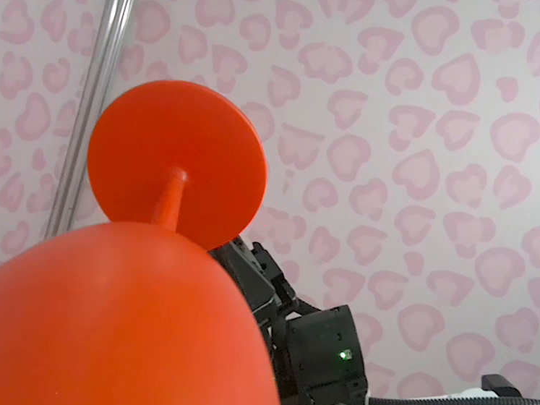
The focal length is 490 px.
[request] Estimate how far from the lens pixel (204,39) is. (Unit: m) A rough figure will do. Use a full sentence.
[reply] From where the picture was taken, pixel (204,39) is about 0.86 metres away.
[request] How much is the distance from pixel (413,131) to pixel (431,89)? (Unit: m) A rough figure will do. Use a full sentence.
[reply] The distance from pixel (413,131) to pixel (431,89) is 0.07 metres.
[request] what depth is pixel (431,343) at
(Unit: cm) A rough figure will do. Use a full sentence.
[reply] In this image, the depth of pixel (431,343) is roughly 77 centimetres.
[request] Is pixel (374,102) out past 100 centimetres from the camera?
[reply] no
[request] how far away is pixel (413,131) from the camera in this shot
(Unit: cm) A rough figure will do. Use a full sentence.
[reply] The distance between the lens and pixel (413,131) is 78 centimetres.
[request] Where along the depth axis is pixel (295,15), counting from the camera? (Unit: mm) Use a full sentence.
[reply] The z-distance from the camera to pixel (295,15) is 827 millimetres.
